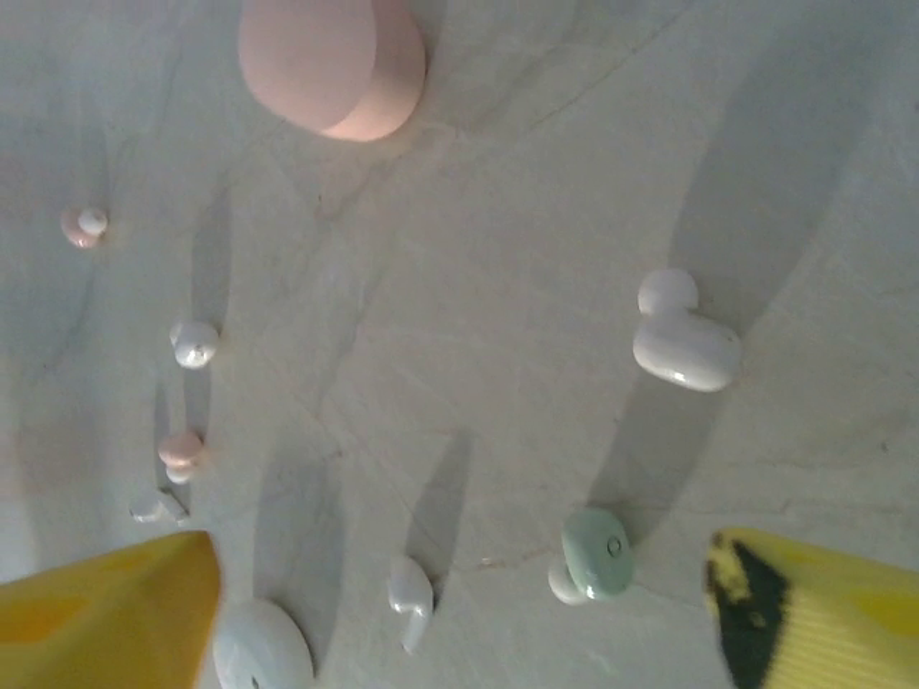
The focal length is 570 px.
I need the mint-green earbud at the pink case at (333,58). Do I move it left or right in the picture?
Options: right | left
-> left
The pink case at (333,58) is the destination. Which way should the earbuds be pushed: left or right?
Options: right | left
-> left
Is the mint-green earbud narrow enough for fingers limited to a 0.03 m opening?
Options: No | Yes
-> Yes
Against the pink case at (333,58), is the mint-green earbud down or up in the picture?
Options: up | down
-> down
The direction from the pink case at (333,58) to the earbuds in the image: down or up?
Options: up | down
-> down
